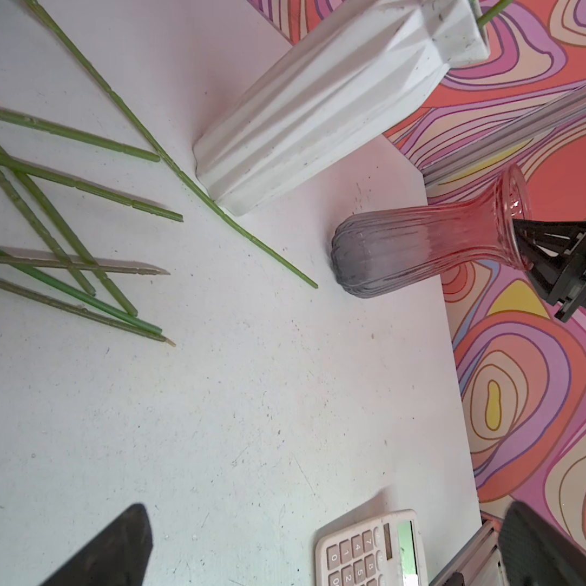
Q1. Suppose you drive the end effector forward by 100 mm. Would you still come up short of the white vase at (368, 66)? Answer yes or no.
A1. Yes

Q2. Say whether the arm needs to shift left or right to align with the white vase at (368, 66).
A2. Right

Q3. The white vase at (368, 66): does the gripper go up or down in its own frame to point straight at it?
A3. Up

